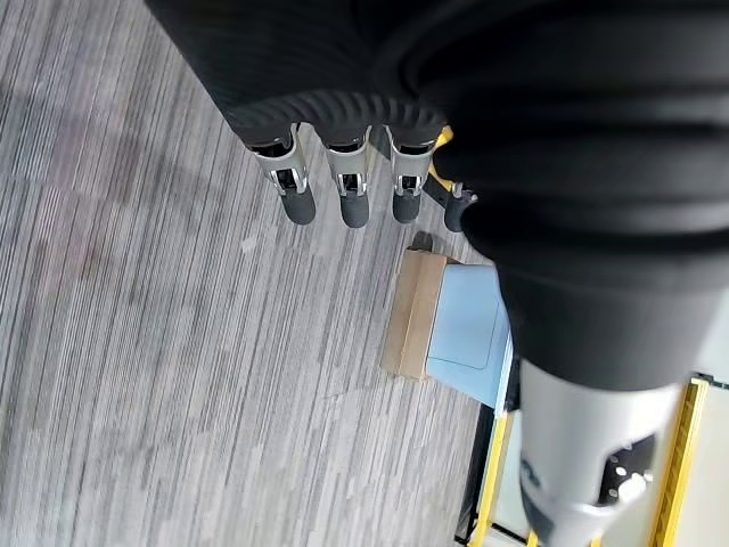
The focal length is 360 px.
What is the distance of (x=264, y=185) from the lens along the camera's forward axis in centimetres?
64.5

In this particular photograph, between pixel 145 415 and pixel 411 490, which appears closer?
pixel 145 415

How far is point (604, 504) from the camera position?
2.75 inches

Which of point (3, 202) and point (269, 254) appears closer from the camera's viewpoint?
point (3, 202)

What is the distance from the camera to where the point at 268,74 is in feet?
0.248

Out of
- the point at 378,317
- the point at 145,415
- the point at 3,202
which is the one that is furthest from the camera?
the point at 378,317

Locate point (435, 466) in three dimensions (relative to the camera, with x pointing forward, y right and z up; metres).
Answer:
(1.560, 0.276, -0.754)

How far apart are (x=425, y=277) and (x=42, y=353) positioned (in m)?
0.823

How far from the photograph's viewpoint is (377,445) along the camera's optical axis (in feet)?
3.724

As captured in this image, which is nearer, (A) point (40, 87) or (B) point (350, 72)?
(B) point (350, 72)

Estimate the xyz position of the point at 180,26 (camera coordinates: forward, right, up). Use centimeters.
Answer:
(6.8, -3.7, 5.1)

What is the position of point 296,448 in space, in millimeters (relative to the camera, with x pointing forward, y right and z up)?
(853, -181, -369)

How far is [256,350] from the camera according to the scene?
70.8cm

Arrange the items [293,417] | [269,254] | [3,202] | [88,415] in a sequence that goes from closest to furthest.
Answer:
1. [3,202]
2. [88,415]
3. [269,254]
4. [293,417]

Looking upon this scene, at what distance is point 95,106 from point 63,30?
8.1 cm

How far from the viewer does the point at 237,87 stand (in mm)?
80

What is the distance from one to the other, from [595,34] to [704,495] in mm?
2293

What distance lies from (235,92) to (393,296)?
38.34 inches

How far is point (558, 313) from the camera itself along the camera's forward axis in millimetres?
60

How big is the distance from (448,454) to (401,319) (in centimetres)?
92.7

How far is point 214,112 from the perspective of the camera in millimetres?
551

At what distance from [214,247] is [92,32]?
30.2cm

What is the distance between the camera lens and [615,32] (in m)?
0.041
